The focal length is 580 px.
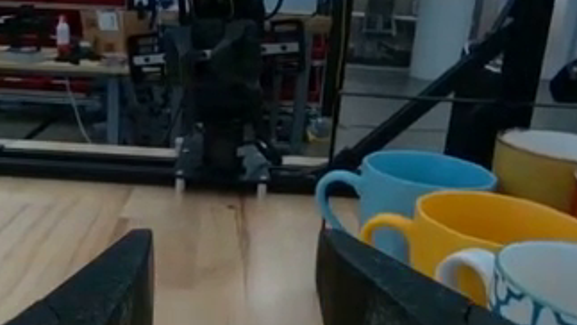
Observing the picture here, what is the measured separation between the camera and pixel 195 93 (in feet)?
2.379

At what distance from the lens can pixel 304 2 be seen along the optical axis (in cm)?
299.3

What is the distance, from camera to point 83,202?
670 millimetres

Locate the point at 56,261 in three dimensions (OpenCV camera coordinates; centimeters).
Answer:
(-21.9, 9.4, 51.8)

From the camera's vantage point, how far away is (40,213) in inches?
24.65

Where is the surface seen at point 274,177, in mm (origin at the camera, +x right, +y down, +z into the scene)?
(-22, 20, 773)

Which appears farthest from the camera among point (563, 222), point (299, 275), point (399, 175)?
point (299, 275)

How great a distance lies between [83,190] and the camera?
711 millimetres

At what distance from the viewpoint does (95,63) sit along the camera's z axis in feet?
9.507

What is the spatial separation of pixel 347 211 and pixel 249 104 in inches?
7.16

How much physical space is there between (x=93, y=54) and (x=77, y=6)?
1.240m

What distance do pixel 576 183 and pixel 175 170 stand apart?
19.61 inches

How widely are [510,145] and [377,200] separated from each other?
102 mm

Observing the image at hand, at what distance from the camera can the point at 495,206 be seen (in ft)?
1.247

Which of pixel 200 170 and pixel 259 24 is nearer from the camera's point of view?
pixel 259 24

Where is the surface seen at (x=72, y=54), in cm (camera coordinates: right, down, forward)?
(-116.6, -58.5, 298.1)

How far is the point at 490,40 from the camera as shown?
0.755 m

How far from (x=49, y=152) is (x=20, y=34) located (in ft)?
8.887

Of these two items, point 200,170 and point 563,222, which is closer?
point 563,222

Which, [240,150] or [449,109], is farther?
[449,109]

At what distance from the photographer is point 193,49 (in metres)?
0.579

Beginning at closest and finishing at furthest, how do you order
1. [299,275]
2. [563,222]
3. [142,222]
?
[563,222]
[299,275]
[142,222]

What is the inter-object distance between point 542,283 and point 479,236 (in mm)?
129
